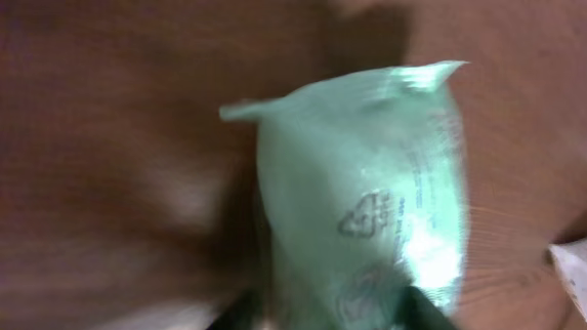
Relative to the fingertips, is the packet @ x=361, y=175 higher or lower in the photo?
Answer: higher
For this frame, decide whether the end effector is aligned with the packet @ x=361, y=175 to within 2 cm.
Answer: no
